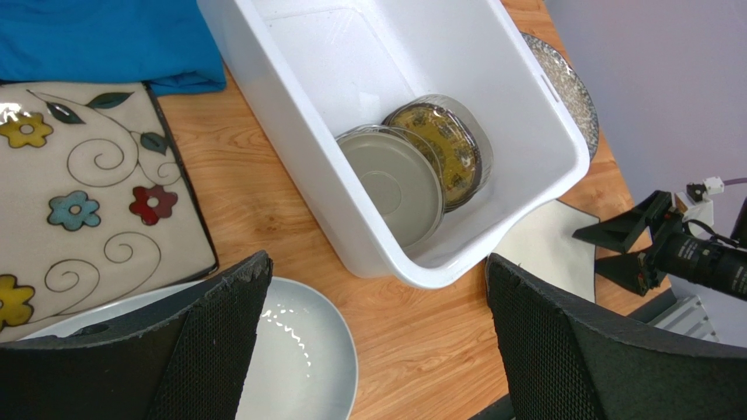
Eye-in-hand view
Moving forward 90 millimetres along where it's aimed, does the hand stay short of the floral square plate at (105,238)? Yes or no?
yes

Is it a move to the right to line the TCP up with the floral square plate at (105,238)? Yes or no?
no

